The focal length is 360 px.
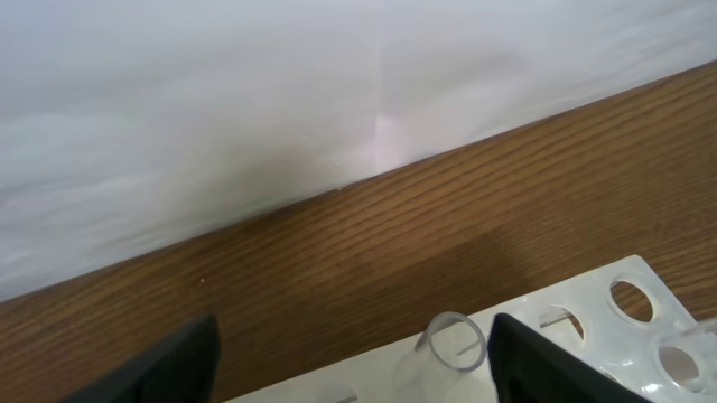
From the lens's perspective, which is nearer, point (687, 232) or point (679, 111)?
point (687, 232)

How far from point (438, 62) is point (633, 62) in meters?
0.196

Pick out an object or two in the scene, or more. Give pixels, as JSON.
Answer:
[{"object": "clear test tube", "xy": [455, 338]}]

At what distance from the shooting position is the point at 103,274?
0.264 meters

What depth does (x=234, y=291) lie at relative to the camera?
24.9 centimetres

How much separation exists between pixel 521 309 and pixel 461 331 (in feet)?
0.081

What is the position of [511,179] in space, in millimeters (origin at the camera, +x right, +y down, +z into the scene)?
(125, -18, 283)

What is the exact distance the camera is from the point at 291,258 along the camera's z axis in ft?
0.847

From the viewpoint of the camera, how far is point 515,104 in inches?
11.33

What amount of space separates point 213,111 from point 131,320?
15.6 centimetres

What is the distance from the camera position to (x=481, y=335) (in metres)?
0.132

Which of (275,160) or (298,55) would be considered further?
(275,160)

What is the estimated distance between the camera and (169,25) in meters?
0.159

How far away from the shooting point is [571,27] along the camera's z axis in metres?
0.248

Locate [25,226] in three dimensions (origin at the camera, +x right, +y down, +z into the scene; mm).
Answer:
(-199, 14, 218)

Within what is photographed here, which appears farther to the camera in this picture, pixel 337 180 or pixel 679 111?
pixel 679 111

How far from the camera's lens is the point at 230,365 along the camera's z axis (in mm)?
223

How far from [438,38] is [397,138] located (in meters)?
0.075
